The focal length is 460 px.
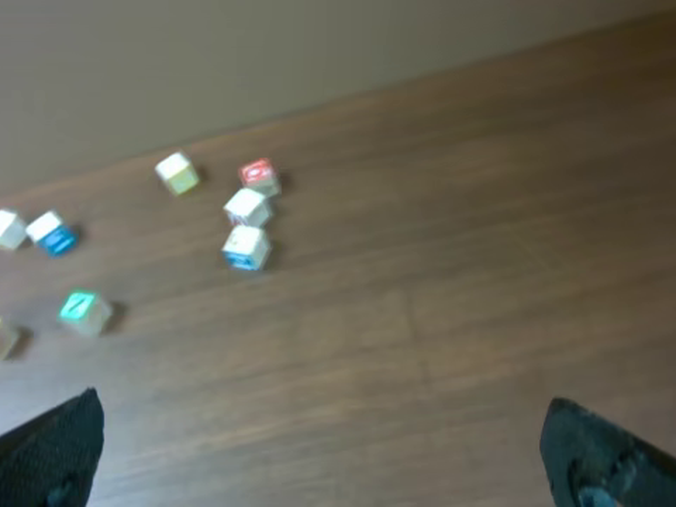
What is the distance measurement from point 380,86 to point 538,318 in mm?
360

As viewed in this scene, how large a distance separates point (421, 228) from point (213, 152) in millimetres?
283

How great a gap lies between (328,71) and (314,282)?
28.0cm

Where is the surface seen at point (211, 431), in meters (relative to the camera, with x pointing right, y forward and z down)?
(-0.102, 0.363, 0.143)

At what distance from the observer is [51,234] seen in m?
0.483

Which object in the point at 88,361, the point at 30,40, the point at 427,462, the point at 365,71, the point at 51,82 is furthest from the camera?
the point at 365,71

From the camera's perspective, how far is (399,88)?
0.588 metres

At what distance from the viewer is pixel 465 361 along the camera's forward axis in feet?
1.211

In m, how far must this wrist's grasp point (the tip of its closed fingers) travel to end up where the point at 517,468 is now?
0.283

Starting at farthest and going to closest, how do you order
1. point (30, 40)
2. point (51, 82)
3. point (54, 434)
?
point (51, 82) > point (30, 40) > point (54, 434)

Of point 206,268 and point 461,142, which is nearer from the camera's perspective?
point 206,268

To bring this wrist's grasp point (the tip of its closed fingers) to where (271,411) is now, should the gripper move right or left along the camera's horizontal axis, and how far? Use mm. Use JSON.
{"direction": "left", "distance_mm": 51}

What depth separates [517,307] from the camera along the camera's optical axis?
1.279 feet

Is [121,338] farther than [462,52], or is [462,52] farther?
[462,52]

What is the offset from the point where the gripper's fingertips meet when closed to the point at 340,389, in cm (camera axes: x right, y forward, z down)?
(0.5, 27.4, 7.5)

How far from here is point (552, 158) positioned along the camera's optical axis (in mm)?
483

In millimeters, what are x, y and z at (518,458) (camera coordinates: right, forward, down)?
(127, 323, 144)

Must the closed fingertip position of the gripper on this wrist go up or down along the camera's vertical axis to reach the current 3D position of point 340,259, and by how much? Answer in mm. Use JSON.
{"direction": "up", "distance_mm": 29}

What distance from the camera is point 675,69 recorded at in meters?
0.536

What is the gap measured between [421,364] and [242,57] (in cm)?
38.8

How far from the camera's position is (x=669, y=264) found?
1.295ft

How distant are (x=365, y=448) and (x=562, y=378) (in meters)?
0.159

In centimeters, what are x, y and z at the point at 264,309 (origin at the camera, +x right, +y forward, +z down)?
(-6.9, 42.3, 5.2)

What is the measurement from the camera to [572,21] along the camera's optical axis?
0.585 m

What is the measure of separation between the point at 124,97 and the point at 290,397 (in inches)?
15.53

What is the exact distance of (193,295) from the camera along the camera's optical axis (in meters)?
0.444

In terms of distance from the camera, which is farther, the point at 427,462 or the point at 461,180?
the point at 461,180
